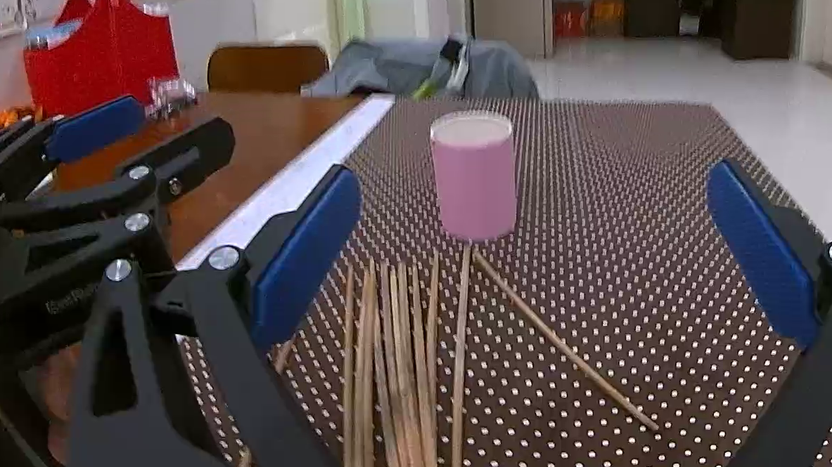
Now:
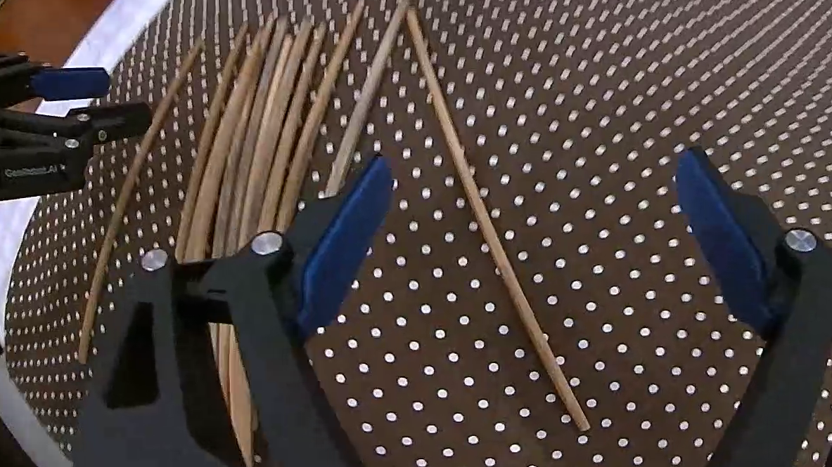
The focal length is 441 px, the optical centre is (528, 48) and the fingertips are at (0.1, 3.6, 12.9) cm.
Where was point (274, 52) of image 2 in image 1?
[385, 283]
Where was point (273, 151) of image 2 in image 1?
[410, 341]
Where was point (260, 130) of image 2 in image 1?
[394, 327]
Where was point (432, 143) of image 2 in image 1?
[517, 321]
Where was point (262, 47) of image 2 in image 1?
[373, 280]
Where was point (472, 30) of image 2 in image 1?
[516, 258]
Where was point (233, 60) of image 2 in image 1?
[351, 288]
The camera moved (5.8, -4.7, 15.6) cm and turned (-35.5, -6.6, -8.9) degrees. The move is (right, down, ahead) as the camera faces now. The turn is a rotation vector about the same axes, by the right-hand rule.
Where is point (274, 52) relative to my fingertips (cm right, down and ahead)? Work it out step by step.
Same point in image 1: (385, 283)
Lens distortion: significant, but it mostly cancels in the depth
Corrected for the turn = (385, 283) rotated by (35.5, 6.6, 8.9) degrees = (442, -29)
Shift in x = 442 - 274 = 168 px
Pixels from centre = 442 - 528 = -86 px
Depth = (focal length * move right - pixels from centre * move ahead) / shift = (441 * 5.8 - (-86) * 15.6) / 168 = (2557.8 - (-1341.6)) / 168 = 3899.4 / 168 = 23.2 cm
Right of the camera ≈ -15.2 cm
Down from the camera ≈ 0.3 cm
Offset = (right, down, depth) - fingertips = (-15.2, 0.3, 23.2) - (0.1, 3.6, 12.9) = (-15.3, -3.3, 10.3) cm
If I closed now, would that point be between the fingertips? no
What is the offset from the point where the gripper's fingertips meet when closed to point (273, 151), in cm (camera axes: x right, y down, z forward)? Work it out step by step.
Same point in image 1: (410, 341)
Lens distortion: significant, but it mostly cancels in the depth
Corrected for the turn = (410, 341) rotated by (35.5, 6.6, 8.9) degrees = (462, 18)
Shift in x = 462 - 273 = 189 px
Pixels from centre = 462 - 528 = -66 px
Depth = (focal length * move right - pixels from centre * move ahead) / shift = (441 * 5.8 - (-66) * 15.6) / 189 = (2557.8 - (-1029.6)) / 189 = 3587.4 / 189 = 19.0 cm
Right of the camera ≈ -12.9 cm
Down from the camera ≈ 5.2 cm
Offset = (right, down, depth) - fingertips = (-12.9, 5.2, 19.0) - (0.1, 3.6, 12.9) = (-13.0, 1.6, 6.1) cm
If I closed now, would that point be between the fingertips? no
